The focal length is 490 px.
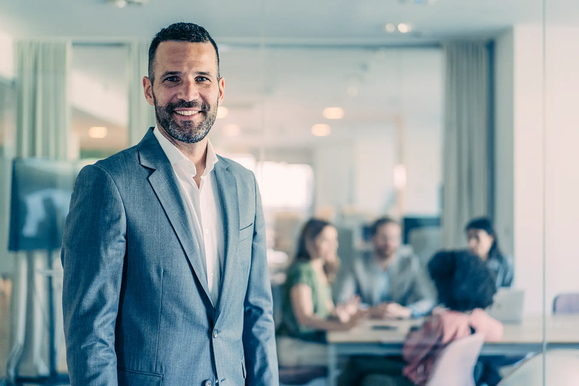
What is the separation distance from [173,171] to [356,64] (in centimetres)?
173

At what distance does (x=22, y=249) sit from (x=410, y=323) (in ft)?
7.07

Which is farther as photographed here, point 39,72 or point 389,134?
point 389,134

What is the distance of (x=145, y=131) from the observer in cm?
231

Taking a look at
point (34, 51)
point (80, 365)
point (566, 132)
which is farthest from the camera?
point (566, 132)

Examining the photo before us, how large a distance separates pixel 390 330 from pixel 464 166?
1.07 meters

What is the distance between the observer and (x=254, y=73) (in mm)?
2615

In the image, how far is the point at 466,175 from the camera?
2.92 m

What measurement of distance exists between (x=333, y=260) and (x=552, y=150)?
4.59 ft

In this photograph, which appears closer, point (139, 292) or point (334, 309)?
point (139, 292)

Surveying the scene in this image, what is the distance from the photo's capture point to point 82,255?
1293mm

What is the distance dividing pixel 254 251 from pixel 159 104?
0.57 meters

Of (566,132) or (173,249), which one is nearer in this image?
(173,249)

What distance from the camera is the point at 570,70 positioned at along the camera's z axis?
2746 millimetres

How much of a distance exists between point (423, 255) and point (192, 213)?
6.35ft

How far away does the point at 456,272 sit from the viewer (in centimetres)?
295

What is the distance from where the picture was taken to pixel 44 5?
2322 mm

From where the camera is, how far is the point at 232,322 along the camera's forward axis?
1495mm

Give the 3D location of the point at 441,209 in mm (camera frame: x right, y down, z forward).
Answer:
(910, 98, 2951)

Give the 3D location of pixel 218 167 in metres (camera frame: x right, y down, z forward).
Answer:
(-0.24, -0.08, 1.63)

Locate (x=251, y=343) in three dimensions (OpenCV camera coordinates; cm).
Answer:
(-12, 49, 159)

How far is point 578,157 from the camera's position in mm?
2748

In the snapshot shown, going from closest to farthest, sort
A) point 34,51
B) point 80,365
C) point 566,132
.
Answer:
point 80,365 < point 34,51 < point 566,132
